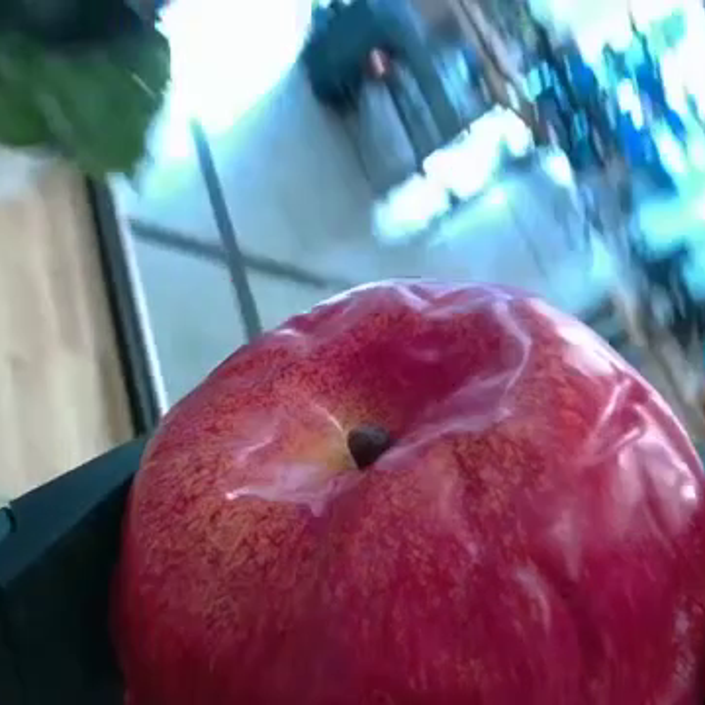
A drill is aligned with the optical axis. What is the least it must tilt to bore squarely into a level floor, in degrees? roughly 58 degrees
